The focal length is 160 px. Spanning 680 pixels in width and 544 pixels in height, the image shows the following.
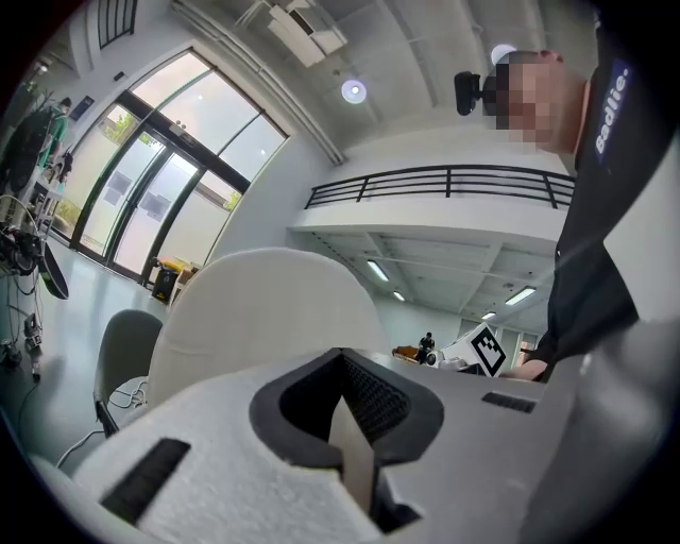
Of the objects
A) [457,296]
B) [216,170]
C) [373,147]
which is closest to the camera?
[216,170]

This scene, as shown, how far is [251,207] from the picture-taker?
2.813 meters

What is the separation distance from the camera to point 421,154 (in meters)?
2.442

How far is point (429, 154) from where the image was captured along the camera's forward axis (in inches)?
91.67

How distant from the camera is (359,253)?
4.211 metres

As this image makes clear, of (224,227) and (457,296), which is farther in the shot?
(457,296)

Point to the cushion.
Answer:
(267,309)

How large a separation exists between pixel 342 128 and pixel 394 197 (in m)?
3.292

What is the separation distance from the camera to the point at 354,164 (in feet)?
11.475

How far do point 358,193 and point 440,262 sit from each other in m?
2.066

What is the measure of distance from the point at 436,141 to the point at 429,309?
5640 mm

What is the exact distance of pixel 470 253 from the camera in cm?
212.0

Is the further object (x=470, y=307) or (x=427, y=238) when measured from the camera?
(x=470, y=307)

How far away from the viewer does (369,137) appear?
11.580 feet

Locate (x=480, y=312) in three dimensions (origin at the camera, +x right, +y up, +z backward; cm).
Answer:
(475.9, -139.3, -431.0)

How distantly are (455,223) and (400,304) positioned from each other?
552.9 cm

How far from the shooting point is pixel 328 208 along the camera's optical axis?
285.5 centimetres

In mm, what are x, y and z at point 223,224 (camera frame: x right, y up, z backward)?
(-2248, 914, -2649)
